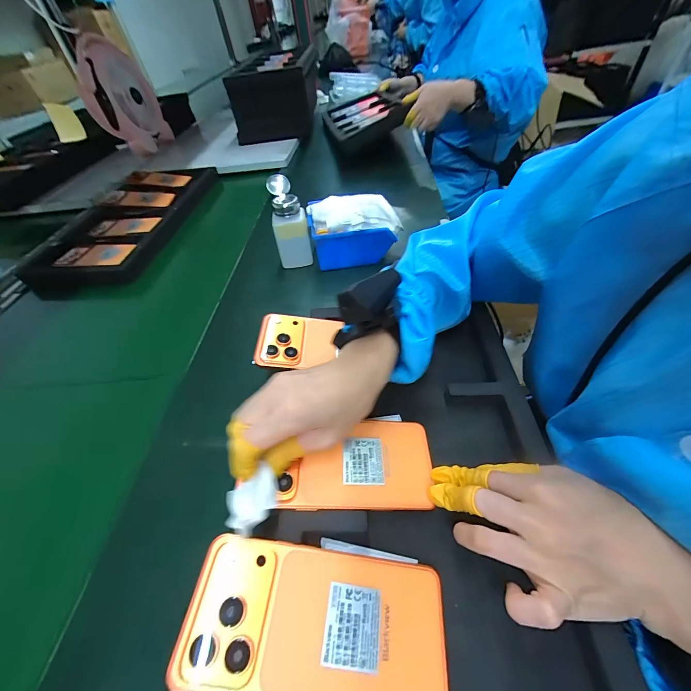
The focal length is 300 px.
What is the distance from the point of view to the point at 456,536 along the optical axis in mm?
217

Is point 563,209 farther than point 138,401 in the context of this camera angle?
No

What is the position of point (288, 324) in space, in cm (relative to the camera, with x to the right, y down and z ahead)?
(-6.6, -2.4, 35.1)

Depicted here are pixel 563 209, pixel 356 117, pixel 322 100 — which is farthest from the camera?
pixel 322 100

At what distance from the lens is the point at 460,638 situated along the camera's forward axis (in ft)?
0.660

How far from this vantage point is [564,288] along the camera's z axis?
0.818 ft

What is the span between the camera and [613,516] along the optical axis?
18.7 centimetres

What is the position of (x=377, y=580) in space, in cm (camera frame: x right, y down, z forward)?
(2.2, 16.4, 21.3)

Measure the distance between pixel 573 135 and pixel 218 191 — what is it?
7.502 ft

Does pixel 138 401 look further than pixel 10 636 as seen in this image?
No

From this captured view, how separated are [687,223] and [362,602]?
0.311m

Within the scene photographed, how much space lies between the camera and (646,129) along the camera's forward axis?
0.624 feet

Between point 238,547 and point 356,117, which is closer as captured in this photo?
point 238,547

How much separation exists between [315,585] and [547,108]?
1.537 metres

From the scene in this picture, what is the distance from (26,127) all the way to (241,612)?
2201 mm

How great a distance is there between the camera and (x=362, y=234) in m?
0.451

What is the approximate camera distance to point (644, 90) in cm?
177.9

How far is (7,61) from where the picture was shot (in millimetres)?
1512

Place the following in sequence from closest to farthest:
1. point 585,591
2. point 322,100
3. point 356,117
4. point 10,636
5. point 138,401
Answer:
1. point 585,591
2. point 138,401
3. point 10,636
4. point 356,117
5. point 322,100

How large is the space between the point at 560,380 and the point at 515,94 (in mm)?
682

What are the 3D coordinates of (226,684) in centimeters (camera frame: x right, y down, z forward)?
(-6.7, 19.0, 17.1)

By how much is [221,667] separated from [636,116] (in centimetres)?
43.3

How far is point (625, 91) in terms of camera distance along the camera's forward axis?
1.761m
